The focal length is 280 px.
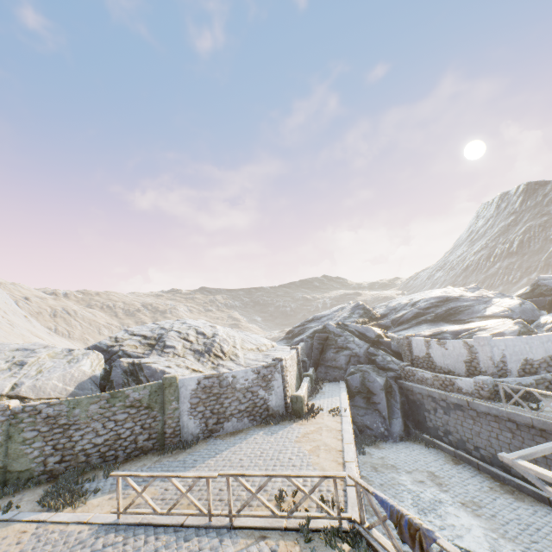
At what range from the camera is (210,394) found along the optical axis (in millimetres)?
14039

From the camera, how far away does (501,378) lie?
1494cm

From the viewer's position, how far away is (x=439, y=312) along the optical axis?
29.1 meters

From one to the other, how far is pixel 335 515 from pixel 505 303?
29.9 metres

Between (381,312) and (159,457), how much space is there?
28.8 m

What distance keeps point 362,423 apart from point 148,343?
55.5 feet

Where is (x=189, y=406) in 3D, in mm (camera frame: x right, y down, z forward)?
(-4257, 6417, 13555)

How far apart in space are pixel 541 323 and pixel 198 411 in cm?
2964

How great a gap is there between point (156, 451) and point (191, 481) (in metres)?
3.92

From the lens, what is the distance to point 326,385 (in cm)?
2142

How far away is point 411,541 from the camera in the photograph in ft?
17.1

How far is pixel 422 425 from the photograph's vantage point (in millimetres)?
18172

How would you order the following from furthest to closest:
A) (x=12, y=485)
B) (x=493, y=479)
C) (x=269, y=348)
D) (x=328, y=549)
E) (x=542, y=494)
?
(x=269, y=348)
(x=493, y=479)
(x=542, y=494)
(x=12, y=485)
(x=328, y=549)

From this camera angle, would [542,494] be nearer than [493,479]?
Yes

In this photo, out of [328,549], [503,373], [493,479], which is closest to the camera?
[328,549]

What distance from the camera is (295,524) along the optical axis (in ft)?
23.2

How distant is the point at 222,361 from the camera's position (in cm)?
2108

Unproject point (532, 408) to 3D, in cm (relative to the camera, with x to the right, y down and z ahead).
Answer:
(1169, 603, 1258)

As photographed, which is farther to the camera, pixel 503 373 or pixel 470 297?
pixel 470 297

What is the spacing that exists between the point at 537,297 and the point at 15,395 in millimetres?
45117

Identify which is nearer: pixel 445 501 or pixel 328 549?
pixel 328 549

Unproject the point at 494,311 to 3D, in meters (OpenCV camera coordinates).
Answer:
(21.05, 3.45, 26.58)

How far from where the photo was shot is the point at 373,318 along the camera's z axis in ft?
107
